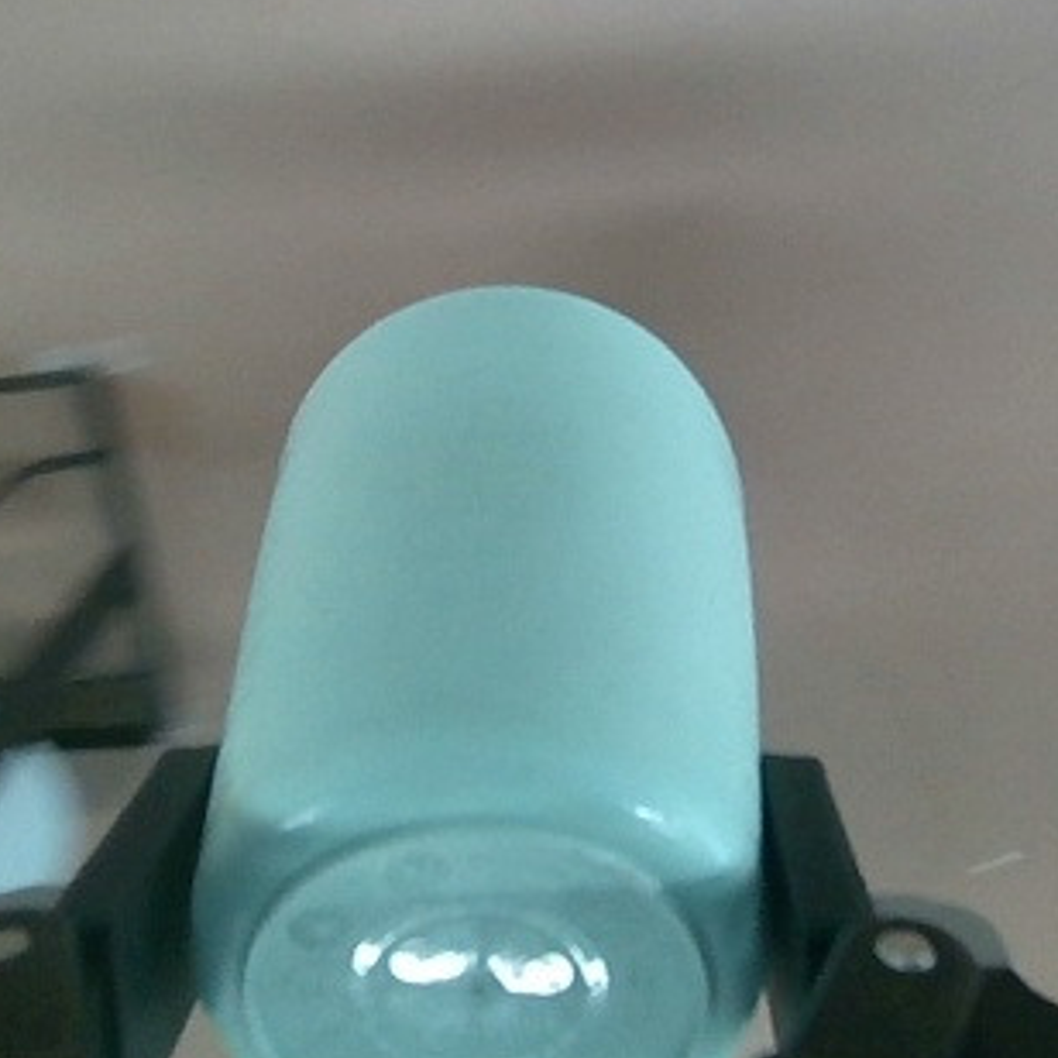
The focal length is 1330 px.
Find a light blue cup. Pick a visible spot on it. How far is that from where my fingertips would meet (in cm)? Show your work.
Where the fingertips would meet: pixel (501, 819), depth: about 16.4 cm
Light blue cup: pixel (479, 877), depth: about 12.0 cm
Forward = object depth - fingertip depth = 12.0 - 16.4 = -4.4 cm
Right of the fingertips: about 0.1 cm
Down from the fingertips: about -1.1 cm
Total distance = sqrt(forward^2 + right^2 + down^2) = sqrt((-4.4)^2 + 0.1^2 + (-1.1)^2) = 4.5 cm
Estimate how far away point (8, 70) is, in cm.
39.0
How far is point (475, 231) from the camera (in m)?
0.41
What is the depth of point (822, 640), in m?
0.45
